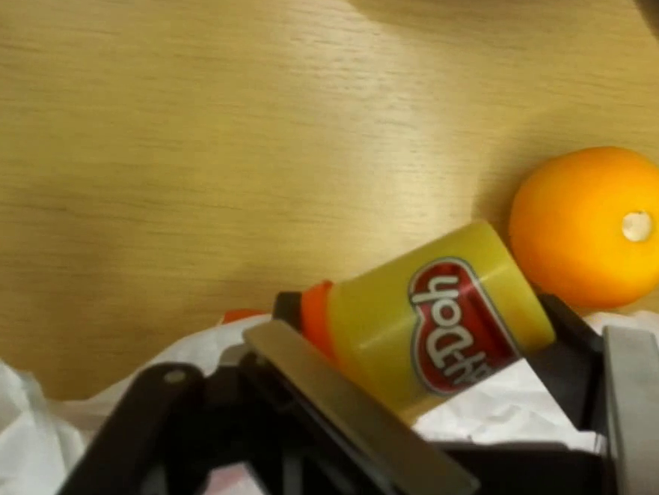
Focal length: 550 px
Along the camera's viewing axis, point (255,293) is 27 centimeters out.
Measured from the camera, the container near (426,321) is 14 centimeters away.
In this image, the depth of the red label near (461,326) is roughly 14 centimeters.
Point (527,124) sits 29 centimeters from the camera.
